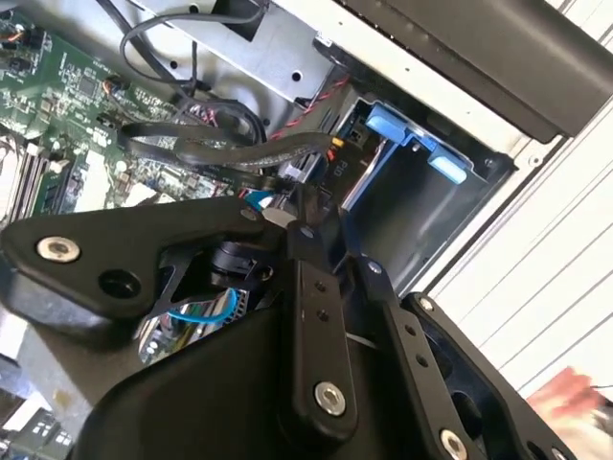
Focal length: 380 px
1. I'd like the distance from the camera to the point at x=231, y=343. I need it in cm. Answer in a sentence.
The distance between the lens and the point at x=231, y=343 is 8cm.
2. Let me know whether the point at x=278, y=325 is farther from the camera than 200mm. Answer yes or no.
no
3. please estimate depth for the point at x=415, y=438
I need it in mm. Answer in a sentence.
Seen from the camera, the point at x=415, y=438 lies at a depth of 67mm.
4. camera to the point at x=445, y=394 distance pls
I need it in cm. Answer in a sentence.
Relative to the camera, the point at x=445, y=394 sits at a depth of 8cm.
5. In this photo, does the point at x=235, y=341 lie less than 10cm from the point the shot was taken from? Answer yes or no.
yes
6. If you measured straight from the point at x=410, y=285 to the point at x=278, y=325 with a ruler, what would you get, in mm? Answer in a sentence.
The point at x=410, y=285 and the point at x=278, y=325 are 110mm apart.
